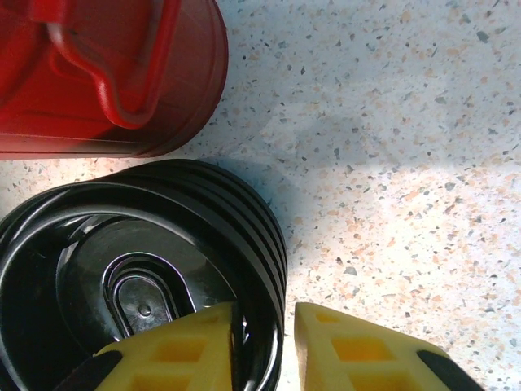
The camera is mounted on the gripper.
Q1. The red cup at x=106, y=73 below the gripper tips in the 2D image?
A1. no

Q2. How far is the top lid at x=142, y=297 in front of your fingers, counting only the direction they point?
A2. 0.5 inches

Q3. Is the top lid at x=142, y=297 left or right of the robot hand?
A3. left

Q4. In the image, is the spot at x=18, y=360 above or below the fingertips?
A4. below

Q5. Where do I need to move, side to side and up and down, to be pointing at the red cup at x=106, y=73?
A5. left 1.3 inches, up 2.6 inches

